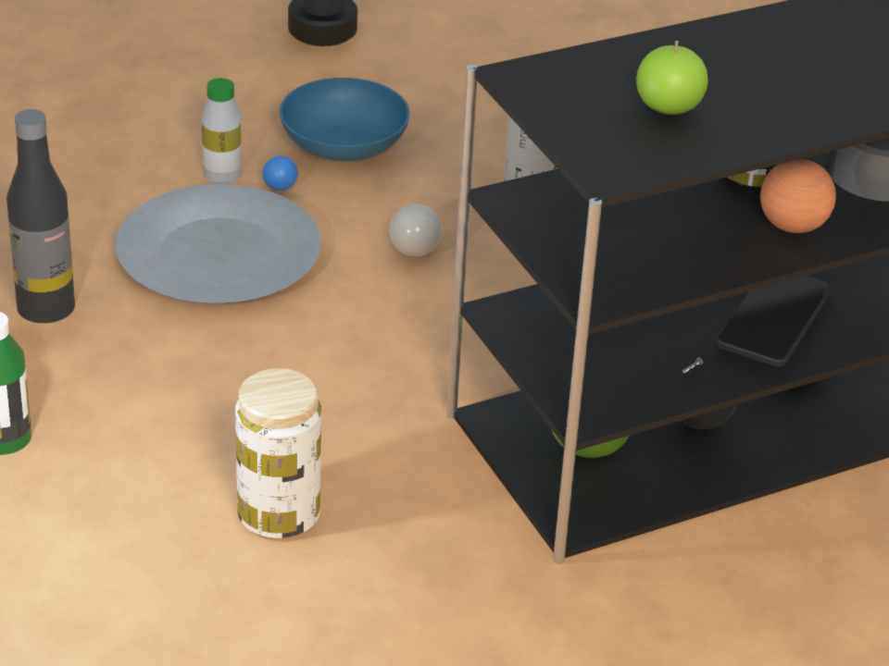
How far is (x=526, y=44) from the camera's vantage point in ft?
9.082

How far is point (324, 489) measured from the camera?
2.095 metres

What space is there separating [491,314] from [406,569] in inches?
10.20

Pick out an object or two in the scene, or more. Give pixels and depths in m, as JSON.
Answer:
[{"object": "jar", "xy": [278, 453], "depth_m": 1.969}, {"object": "ball", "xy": [797, 196], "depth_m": 1.950}]

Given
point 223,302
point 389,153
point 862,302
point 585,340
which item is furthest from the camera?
point 389,153

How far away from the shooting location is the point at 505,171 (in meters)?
2.499

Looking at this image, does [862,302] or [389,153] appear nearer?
[862,302]

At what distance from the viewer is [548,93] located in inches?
75.47

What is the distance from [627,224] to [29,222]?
614mm

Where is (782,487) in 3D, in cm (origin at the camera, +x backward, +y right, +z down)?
(-211.9, 32.3, 14.8)

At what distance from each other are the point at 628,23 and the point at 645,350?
86.5cm

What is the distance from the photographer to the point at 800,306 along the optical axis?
211.2 centimetres

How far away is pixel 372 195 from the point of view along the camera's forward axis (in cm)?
248.9

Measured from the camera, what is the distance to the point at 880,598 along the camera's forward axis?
6.598 ft

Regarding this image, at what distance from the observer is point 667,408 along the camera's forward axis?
6.547ft

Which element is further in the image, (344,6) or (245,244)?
(344,6)

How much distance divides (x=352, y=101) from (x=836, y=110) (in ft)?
2.718

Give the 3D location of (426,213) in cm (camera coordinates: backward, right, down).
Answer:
(-237.1, -1.9, -12.8)
